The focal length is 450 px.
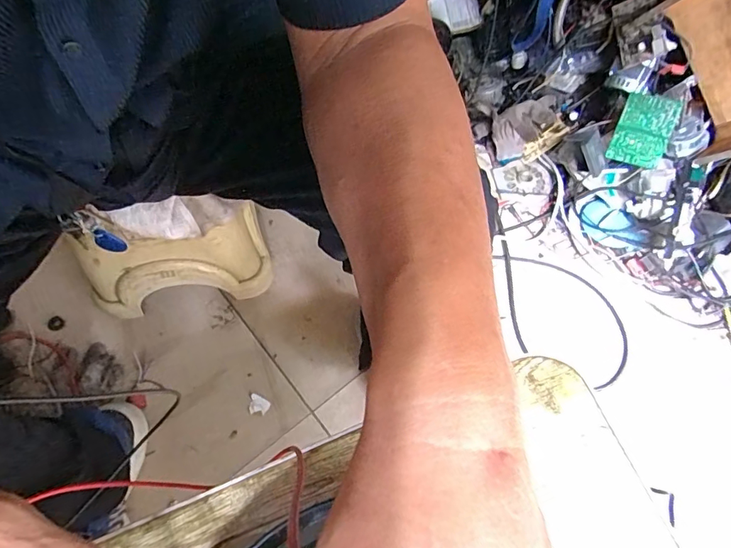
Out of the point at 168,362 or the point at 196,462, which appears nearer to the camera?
the point at 196,462

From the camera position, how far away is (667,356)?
33.75 inches

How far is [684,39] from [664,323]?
523 millimetres

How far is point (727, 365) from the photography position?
0.80 m

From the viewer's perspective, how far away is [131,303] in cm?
77.3

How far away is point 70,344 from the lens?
0.81 meters

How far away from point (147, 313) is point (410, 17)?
2.409ft

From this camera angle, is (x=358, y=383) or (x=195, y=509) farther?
(x=358, y=383)

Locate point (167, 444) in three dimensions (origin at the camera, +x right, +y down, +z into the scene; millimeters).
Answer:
(-301, 264, 718)

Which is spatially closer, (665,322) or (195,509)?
(195,509)

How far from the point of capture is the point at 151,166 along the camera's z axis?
459mm

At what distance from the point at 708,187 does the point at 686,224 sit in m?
0.13

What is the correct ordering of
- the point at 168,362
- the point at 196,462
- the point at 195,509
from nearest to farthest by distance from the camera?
the point at 195,509, the point at 196,462, the point at 168,362

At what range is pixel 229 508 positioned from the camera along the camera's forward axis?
0.27 meters

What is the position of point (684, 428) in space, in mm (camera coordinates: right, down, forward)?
(629, 306, 836)

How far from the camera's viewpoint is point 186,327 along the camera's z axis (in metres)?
0.82

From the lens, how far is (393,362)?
0.425ft

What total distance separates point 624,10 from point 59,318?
3.853ft

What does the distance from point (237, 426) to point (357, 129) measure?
64.4 cm

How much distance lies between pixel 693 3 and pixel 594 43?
0.561ft

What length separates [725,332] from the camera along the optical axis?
0.80 metres

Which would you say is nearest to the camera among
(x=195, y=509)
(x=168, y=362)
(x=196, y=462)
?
(x=195, y=509)

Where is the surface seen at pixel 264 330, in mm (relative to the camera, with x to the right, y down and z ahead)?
(-174, 102, 816)
